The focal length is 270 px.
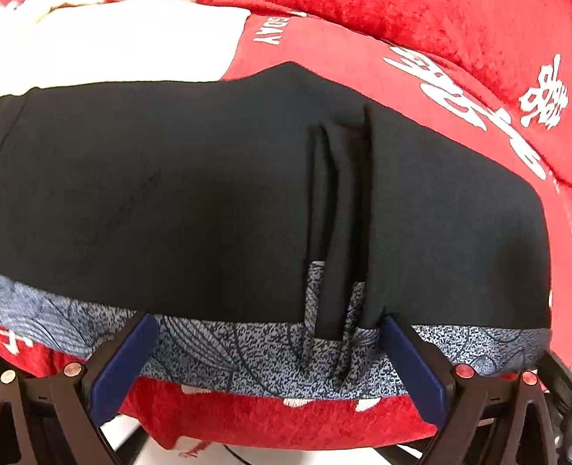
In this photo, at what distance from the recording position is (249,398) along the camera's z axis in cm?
13.0

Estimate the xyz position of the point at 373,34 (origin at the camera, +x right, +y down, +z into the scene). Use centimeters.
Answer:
(15.1, -32.7, 33.7)

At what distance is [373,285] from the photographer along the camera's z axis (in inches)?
4.57

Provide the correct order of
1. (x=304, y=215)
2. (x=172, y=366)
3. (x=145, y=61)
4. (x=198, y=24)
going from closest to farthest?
1. (x=172, y=366)
2. (x=304, y=215)
3. (x=145, y=61)
4. (x=198, y=24)

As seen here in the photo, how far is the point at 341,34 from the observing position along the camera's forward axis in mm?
307

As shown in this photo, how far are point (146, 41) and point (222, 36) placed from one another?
3.47 inches

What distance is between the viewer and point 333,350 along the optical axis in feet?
0.384

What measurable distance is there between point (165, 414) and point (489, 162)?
0.279 metres

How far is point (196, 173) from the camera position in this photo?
0.144 meters

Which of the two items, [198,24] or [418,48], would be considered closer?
[198,24]

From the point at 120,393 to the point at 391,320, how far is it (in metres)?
0.108

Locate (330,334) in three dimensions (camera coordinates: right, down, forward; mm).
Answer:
(22, 48, 119)

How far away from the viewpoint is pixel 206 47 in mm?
226

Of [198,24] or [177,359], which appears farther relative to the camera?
[198,24]

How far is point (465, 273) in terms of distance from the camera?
135mm

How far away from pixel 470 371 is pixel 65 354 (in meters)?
0.196

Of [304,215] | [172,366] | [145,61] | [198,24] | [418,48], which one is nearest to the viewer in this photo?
[172,366]

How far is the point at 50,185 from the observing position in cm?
12.5

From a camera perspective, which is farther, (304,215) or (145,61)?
(145,61)

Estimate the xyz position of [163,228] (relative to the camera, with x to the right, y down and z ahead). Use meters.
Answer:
(-0.065, -0.002, 0.131)

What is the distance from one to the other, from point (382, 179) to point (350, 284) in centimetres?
5.3

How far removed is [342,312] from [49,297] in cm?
16.0

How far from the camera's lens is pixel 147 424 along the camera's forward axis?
0.119 m
